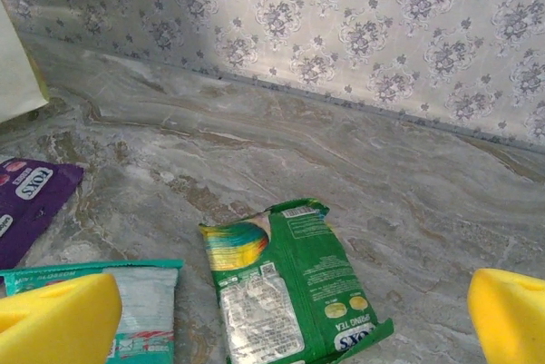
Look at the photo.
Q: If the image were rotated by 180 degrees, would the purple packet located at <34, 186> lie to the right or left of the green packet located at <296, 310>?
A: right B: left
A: A
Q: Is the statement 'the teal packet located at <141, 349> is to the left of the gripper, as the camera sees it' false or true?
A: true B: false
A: A
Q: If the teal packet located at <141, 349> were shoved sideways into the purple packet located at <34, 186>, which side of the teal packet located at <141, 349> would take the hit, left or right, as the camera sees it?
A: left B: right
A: A
